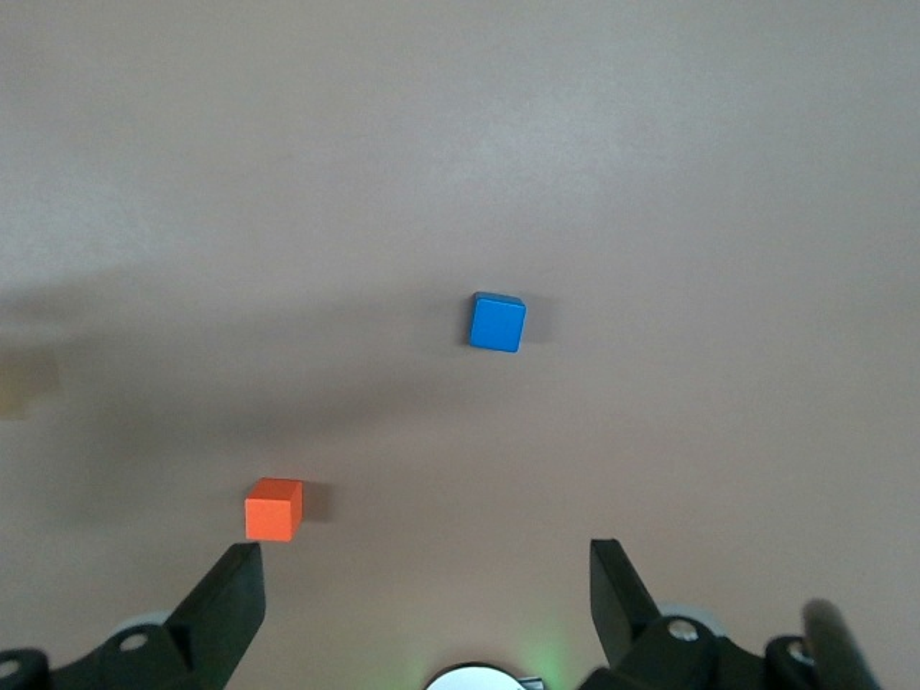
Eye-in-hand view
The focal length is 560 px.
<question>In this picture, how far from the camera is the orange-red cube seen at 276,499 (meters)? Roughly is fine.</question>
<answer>0.60 meters</answer>
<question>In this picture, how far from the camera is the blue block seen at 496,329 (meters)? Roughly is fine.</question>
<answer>0.56 meters</answer>
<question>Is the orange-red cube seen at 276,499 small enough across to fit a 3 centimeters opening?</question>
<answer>No</answer>
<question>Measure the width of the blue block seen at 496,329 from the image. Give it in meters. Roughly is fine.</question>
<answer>0.05 meters</answer>
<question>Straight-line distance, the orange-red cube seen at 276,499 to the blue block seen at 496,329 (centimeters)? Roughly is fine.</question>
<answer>30 centimeters</answer>
